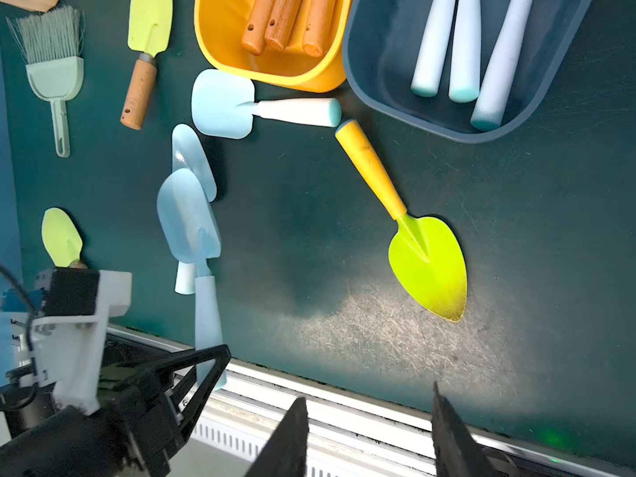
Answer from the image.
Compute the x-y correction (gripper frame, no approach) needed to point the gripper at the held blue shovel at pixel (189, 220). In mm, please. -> left: 197, then down: 30
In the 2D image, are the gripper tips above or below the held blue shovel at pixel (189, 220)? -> below
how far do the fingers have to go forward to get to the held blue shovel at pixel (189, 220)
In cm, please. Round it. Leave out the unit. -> 24
